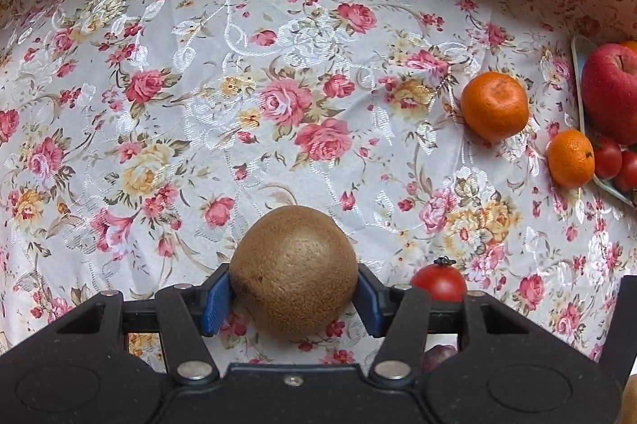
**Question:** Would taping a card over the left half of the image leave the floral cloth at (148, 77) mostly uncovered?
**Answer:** No.

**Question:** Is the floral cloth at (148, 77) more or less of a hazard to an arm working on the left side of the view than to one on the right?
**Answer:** More.

